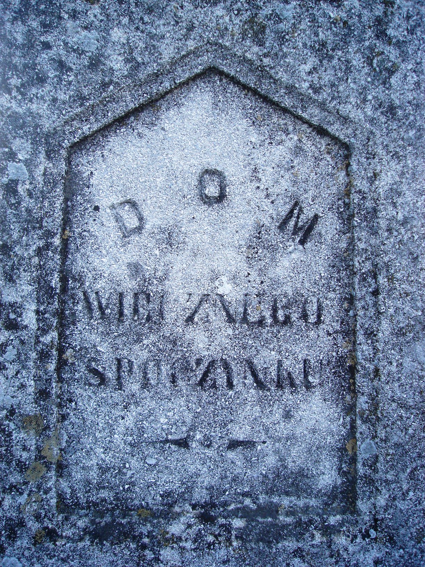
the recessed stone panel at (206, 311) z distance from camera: 47 cm.
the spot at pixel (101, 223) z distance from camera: 47 cm.
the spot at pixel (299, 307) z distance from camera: 47 cm.
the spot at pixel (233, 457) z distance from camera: 47 cm.
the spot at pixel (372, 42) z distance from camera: 45 cm.
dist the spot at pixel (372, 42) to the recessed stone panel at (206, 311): 36 cm.
